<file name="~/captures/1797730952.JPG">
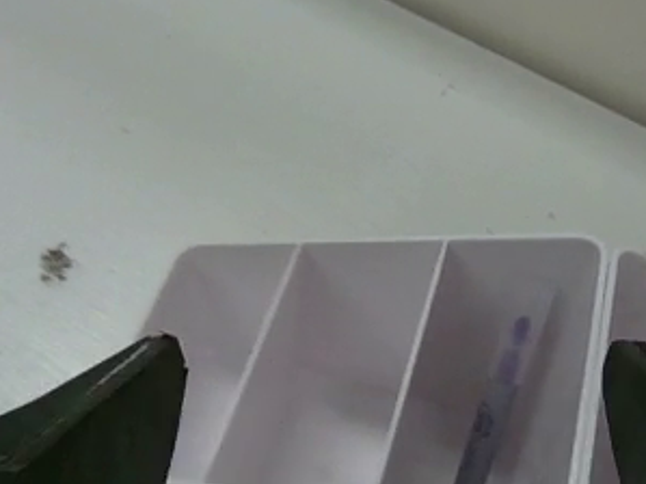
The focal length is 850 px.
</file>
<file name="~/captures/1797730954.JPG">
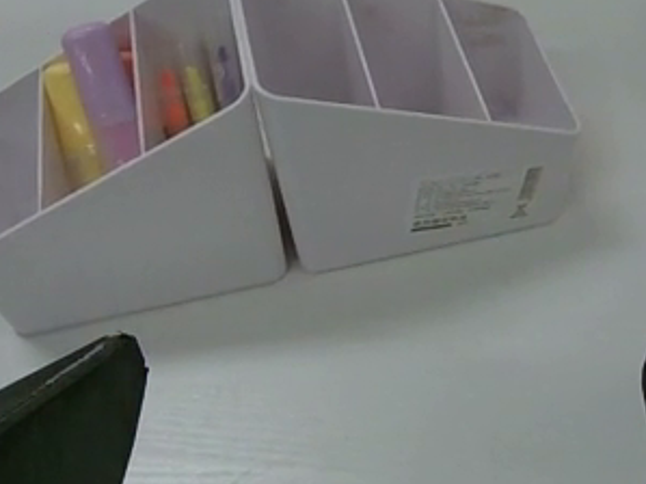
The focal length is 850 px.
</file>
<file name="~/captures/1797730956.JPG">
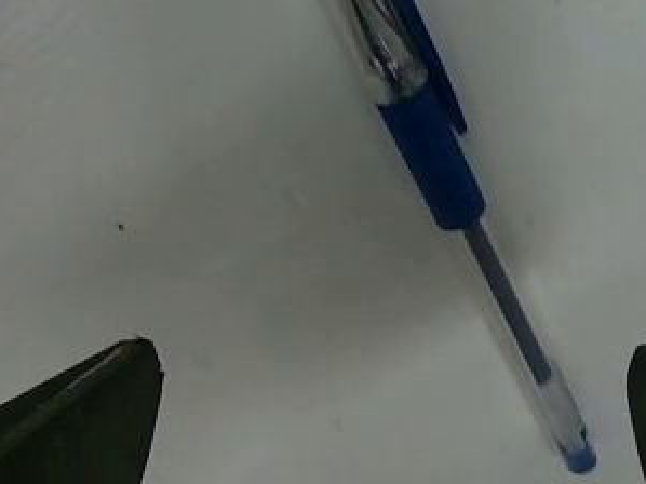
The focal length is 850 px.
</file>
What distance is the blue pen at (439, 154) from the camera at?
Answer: around 0.153 m
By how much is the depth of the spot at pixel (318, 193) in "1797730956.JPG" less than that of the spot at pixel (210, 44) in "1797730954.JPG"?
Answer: 0.249 m
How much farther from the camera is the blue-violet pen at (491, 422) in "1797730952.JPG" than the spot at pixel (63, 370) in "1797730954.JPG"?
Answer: 0.163 m
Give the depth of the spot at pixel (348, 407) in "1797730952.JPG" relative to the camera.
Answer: around 0.350 m
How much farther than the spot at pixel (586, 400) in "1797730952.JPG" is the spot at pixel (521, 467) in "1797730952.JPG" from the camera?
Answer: around 0.066 m
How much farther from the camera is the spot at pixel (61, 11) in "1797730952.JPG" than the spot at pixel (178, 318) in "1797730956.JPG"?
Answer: 0.325 m
